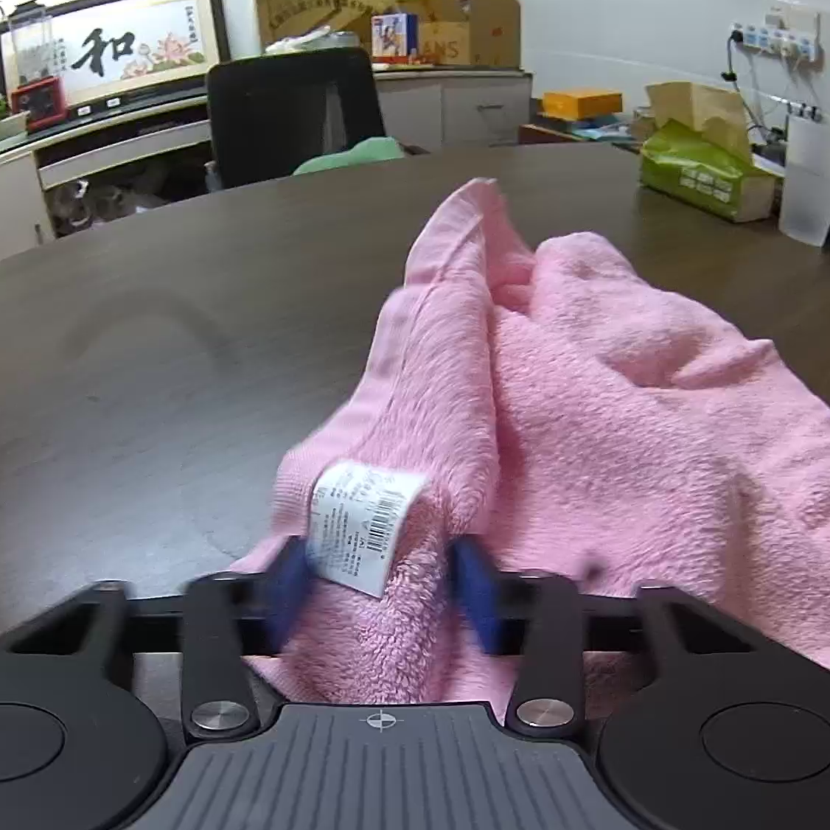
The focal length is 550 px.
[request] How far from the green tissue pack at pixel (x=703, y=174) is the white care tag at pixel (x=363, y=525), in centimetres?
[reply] 56.4 cm
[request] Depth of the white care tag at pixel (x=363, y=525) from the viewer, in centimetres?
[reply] 14.7 cm
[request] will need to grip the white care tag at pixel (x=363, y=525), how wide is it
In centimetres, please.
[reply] 2.7 cm
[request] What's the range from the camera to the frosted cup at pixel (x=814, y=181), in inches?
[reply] 16.1 in
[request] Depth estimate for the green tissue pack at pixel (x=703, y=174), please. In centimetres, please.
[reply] 47.7 cm
